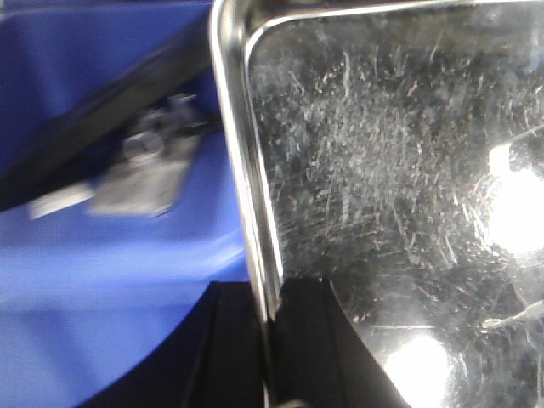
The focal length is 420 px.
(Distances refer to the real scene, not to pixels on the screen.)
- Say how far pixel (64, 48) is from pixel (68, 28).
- Approx. 1.0 inches.
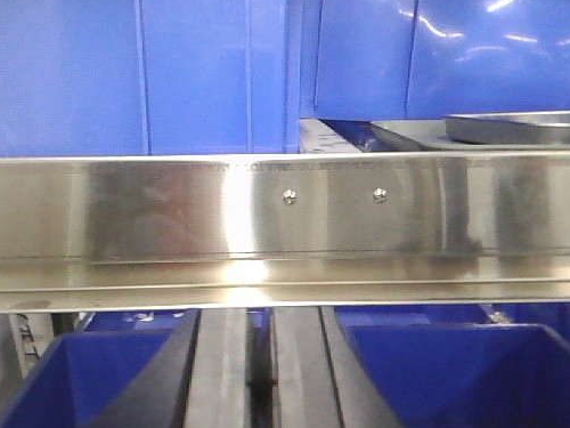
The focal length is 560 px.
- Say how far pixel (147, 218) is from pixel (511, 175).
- Approx. 8.9 inches.
